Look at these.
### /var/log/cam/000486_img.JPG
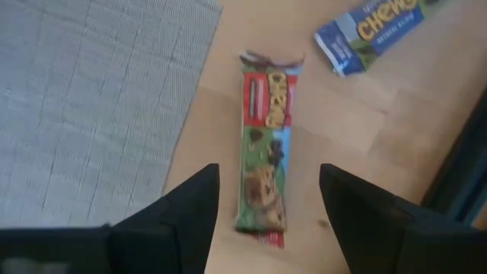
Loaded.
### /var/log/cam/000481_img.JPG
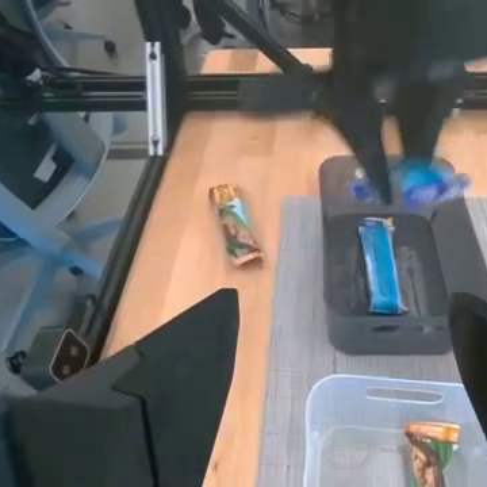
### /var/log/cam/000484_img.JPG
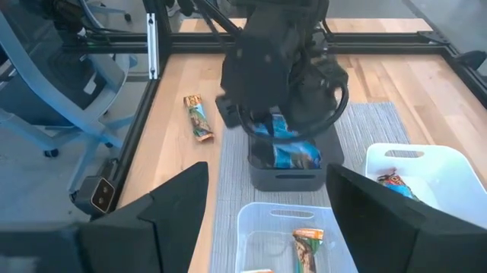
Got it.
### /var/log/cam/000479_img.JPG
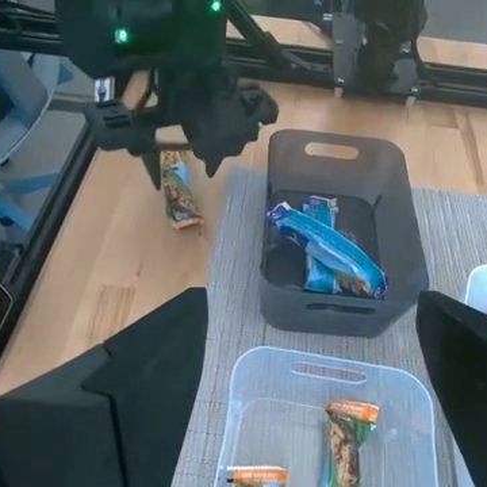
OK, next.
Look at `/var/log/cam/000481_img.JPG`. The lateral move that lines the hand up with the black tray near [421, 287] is 112 mm to the right.
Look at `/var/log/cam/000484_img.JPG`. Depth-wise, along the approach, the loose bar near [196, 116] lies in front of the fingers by 385 mm.
